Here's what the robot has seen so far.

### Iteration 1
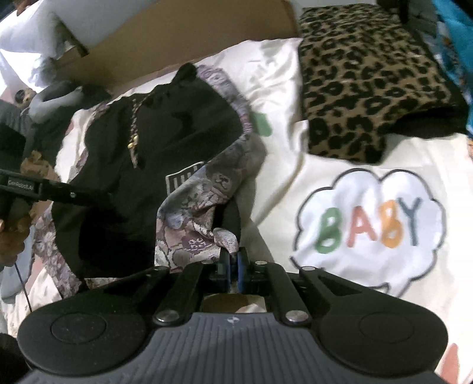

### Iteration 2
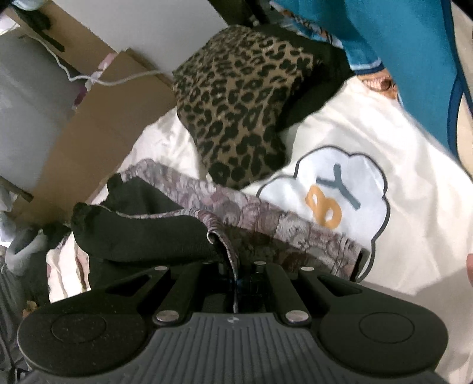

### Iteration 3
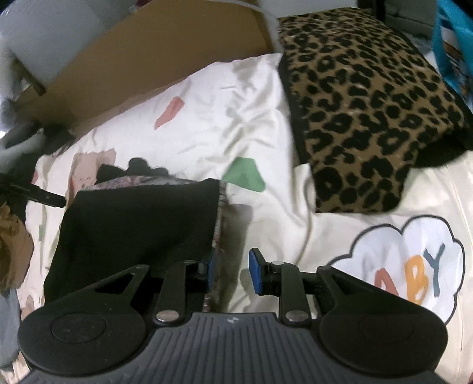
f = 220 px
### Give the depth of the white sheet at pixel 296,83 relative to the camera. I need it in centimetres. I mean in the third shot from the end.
30cm.

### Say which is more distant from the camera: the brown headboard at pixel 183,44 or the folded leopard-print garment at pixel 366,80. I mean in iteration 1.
The brown headboard.

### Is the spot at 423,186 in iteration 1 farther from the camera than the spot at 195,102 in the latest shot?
No.

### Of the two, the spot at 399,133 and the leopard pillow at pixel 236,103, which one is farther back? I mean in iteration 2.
The leopard pillow at pixel 236,103.

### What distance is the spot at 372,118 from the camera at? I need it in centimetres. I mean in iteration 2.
21cm.

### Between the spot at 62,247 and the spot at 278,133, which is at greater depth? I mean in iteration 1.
The spot at 62,247.

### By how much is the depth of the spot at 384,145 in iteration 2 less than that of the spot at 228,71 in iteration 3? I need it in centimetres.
15cm.

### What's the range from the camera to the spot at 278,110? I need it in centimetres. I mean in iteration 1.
29cm.

